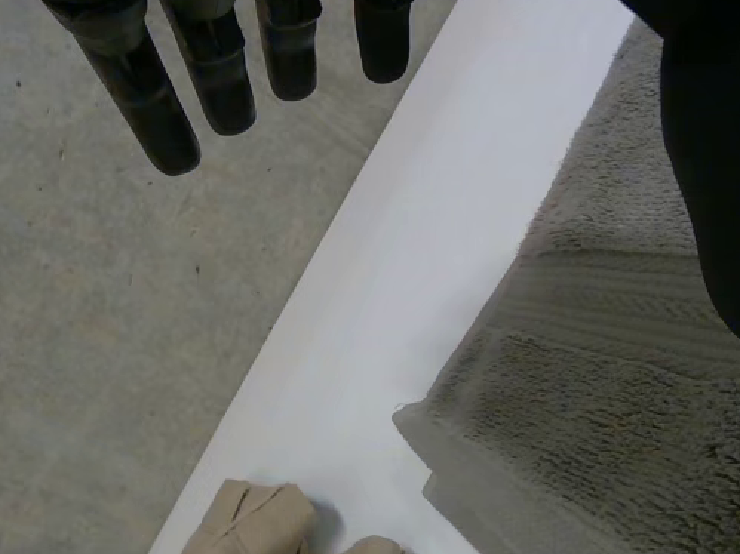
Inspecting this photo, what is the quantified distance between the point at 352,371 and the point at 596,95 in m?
0.221

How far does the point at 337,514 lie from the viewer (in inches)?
11.88

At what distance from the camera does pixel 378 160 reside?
625 mm

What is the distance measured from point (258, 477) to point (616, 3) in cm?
39.5

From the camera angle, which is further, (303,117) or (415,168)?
(303,117)

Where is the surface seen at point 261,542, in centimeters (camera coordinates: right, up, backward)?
(-4.9, -12.0, -25.9)

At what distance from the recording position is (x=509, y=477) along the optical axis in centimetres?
20.3

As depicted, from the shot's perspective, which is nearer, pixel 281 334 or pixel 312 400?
pixel 312 400

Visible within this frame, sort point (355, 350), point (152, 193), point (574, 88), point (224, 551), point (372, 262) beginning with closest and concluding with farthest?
point (224, 551) → point (574, 88) → point (355, 350) → point (372, 262) → point (152, 193)

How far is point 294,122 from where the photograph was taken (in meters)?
0.645

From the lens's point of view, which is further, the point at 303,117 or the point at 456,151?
the point at 303,117

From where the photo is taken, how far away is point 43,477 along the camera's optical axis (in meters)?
0.587

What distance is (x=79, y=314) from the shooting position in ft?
1.927

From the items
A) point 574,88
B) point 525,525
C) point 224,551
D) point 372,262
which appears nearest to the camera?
point 525,525

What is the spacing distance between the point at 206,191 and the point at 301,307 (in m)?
0.160

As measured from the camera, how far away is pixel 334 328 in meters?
0.461

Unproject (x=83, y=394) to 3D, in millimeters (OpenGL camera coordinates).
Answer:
(-286, -119, -594)

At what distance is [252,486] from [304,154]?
1.256ft

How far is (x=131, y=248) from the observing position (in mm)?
599

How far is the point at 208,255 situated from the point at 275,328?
0.342ft

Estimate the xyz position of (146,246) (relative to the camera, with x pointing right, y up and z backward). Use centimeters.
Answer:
(-22.6, 3.0, -60.4)

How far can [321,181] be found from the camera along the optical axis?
0.660 m

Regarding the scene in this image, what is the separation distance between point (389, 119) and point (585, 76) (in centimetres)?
38.5
